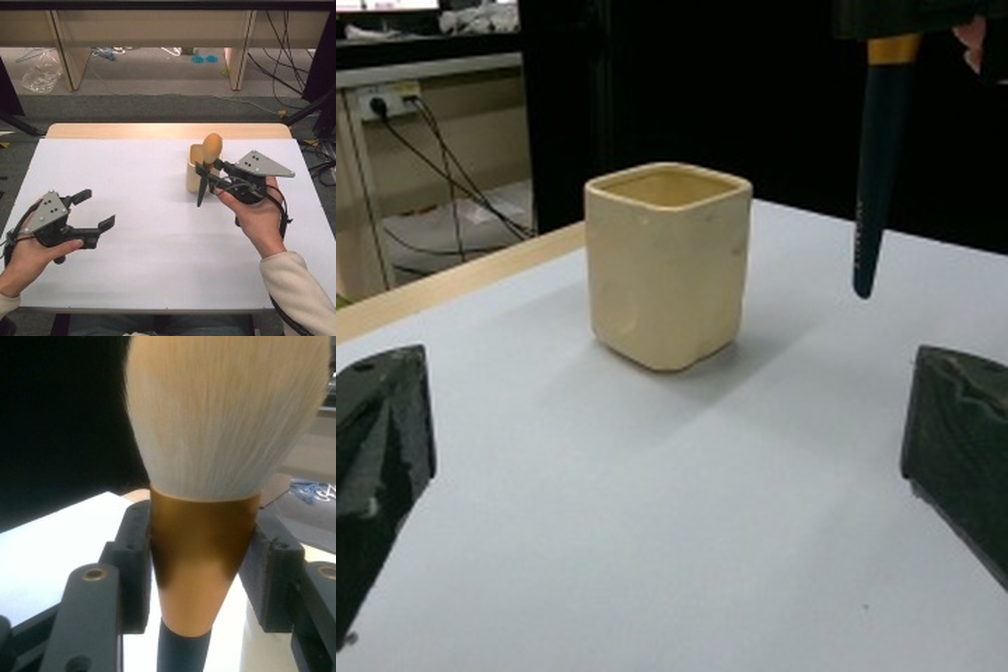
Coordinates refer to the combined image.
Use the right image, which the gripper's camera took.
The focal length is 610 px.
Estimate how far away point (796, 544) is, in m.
0.27
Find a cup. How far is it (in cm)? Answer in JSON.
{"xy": [668, 264], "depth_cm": 34.2}
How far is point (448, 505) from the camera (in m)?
0.29
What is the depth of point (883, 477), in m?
0.30
